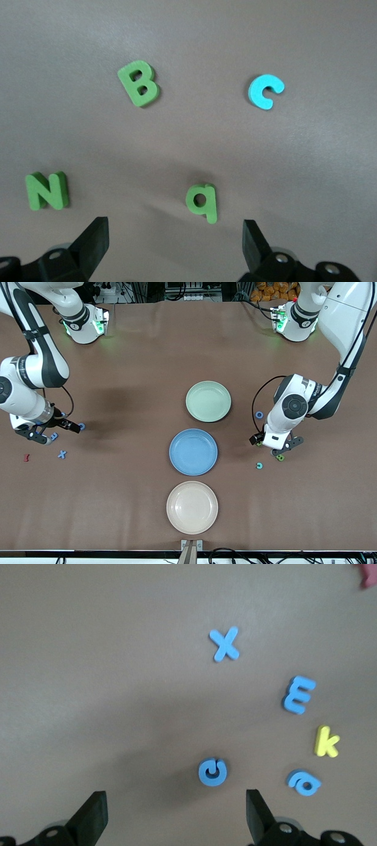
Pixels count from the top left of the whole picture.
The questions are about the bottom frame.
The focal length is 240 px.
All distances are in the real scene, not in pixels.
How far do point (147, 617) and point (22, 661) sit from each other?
0.145m

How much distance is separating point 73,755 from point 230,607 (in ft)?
0.777

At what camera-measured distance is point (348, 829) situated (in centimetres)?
27.2

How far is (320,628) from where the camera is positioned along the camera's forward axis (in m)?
0.239

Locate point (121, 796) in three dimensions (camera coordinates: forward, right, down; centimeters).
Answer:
(27.6, -7.9, 10.7)

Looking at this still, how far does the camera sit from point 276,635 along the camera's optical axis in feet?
0.795

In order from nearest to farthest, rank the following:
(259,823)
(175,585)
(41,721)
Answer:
(259,823), (175,585), (41,721)

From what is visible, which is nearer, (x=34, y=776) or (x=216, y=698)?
(x=216, y=698)

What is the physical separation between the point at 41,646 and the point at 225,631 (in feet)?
0.644

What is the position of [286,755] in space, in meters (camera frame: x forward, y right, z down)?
(0.262, 0.110, 0.057)

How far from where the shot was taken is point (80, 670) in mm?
256

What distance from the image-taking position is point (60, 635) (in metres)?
0.251

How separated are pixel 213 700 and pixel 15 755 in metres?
0.236

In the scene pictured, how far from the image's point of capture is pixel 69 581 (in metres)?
0.242

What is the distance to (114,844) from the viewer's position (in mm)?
285

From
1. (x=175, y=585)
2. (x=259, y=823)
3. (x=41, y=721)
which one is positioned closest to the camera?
(x=259, y=823)

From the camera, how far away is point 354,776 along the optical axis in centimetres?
26.2

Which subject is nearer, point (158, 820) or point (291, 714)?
point (291, 714)

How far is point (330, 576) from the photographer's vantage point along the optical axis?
0.759 ft

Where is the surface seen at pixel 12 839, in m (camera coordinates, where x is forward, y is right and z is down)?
(0.100, -0.074, 0.057)

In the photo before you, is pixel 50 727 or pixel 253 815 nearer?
pixel 253 815

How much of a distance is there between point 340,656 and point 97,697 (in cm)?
26.2

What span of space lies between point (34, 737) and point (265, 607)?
0.290 meters
